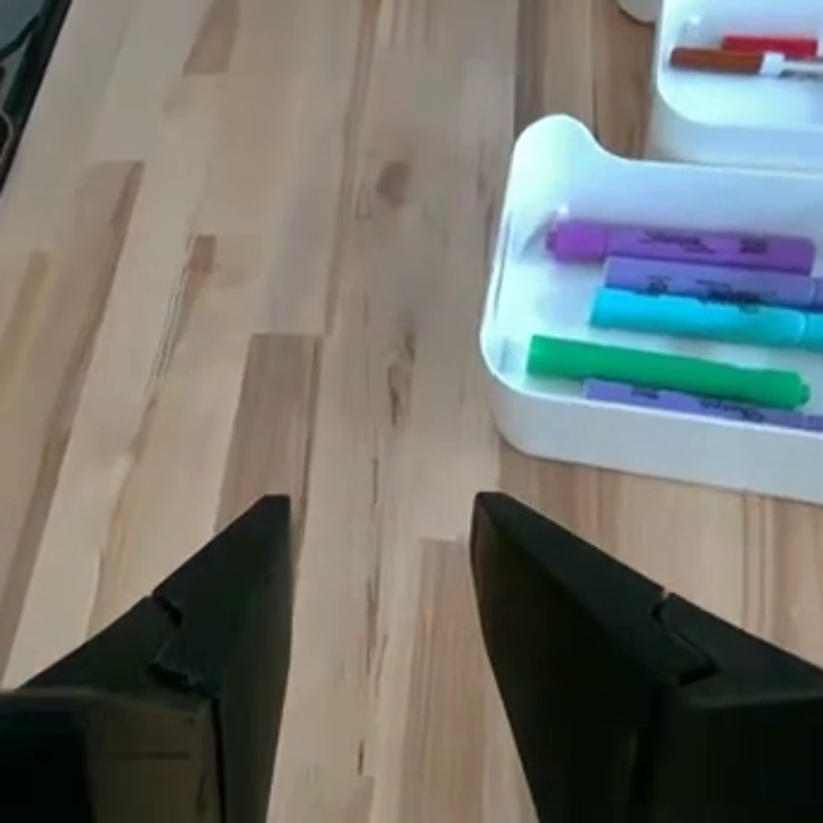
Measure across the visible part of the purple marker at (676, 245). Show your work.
Actual span ≈ 11.8 cm
Endpoints: (548, 238), (811, 254)
Apparent span = √((811 - 548)² + (254 - 238)²) = 263 px
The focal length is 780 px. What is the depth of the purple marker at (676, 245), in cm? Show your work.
Depth = focal length × actual span / apparent span = 780 × 11.8 / 263 = 35.0 cm
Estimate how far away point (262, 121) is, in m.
0.475
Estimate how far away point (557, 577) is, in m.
0.078
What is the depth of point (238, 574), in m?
0.080
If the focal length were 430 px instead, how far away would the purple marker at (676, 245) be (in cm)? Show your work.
Depth = focal length × actual span / apparent span = 430 × 11.8 / 263 = 19.3 cm
